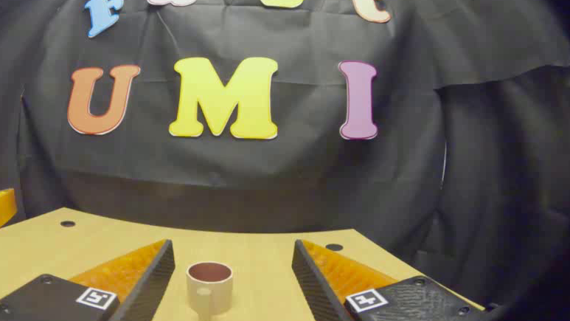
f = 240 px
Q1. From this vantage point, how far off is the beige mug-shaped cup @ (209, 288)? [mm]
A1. Approximately 314 mm.

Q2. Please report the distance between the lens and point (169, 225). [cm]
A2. Approximately 70.1 cm.

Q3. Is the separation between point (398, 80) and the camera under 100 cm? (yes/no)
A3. Yes.

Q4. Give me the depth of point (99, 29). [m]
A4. Approximately 0.619 m.

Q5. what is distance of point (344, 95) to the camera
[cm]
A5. Approximately 78.5 cm.

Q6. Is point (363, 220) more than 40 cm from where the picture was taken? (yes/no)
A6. Yes.

